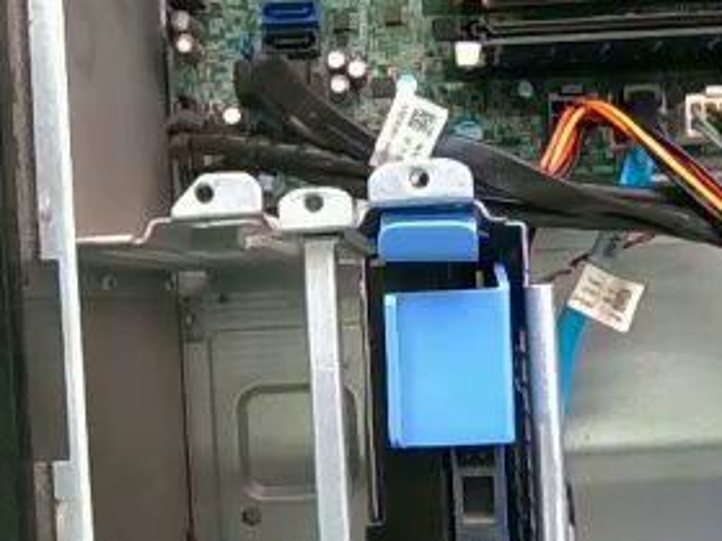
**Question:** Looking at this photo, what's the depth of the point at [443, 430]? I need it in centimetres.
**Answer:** The depth is 17 cm.

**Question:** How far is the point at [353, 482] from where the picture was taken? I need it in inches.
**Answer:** Roughly 7 in.

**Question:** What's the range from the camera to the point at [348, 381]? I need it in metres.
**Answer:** About 0.18 m.

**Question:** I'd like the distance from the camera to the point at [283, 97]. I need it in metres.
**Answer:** 0.26 m.

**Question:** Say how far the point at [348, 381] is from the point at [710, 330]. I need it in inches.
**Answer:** About 7 in, straight-line.

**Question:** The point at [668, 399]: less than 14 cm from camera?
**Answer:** No

